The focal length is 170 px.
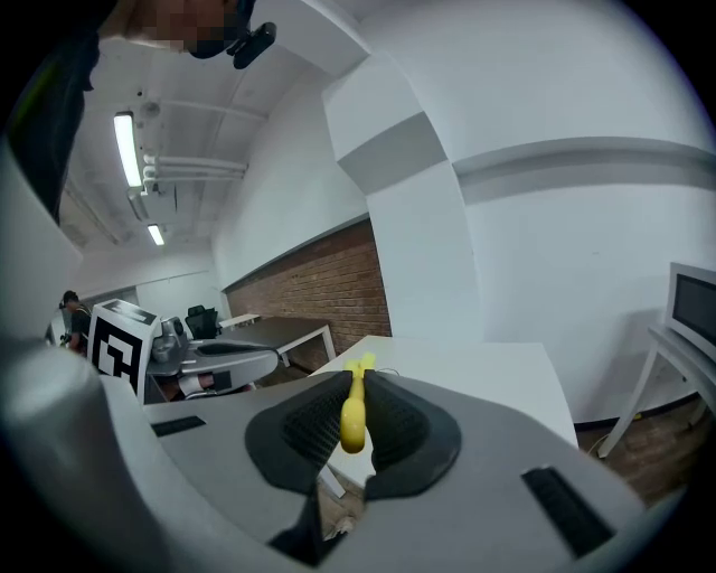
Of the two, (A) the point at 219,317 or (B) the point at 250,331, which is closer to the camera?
(B) the point at 250,331

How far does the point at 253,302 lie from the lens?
268.2 centimetres

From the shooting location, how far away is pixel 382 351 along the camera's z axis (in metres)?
0.708

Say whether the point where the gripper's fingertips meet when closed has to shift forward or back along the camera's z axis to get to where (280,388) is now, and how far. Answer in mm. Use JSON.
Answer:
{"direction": "back", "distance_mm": 32}

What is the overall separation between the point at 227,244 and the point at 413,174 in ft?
11.785

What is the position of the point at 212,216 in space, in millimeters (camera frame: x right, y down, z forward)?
(-3603, -1735, 3231)

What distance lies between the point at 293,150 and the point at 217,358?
165.6 centimetres

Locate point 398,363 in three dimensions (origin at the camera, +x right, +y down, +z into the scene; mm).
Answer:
(152, 287, 595)

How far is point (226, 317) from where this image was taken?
4.206 metres

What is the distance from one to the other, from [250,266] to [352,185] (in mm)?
1920

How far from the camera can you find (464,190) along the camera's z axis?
64.3 cm

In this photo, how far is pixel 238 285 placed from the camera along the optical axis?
123.11 inches

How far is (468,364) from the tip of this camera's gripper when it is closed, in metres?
0.564

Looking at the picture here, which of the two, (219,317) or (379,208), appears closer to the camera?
(379,208)

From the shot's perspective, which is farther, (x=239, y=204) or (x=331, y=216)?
(x=239, y=204)

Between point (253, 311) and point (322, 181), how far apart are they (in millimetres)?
2681

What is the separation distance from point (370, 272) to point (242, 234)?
7.135 ft

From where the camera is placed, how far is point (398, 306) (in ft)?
2.577

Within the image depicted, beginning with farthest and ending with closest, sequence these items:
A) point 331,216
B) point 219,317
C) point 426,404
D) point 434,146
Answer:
point 219,317
point 331,216
point 434,146
point 426,404

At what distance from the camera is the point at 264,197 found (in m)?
1.558

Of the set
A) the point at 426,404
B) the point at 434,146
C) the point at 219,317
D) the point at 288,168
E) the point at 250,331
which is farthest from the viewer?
the point at 219,317

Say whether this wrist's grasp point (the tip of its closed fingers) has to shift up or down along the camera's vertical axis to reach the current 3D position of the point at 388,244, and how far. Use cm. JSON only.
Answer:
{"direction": "up", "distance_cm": 24.7}

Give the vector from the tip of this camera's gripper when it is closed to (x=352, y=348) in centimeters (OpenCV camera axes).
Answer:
(-1.9, 24.9, 69.3)

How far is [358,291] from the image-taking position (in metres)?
1.177

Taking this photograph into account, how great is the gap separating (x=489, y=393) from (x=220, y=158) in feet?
11.895

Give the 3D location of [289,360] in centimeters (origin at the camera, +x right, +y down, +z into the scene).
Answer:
(-97.4, 104.7, 218.6)

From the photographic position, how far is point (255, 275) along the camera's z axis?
236.8 cm
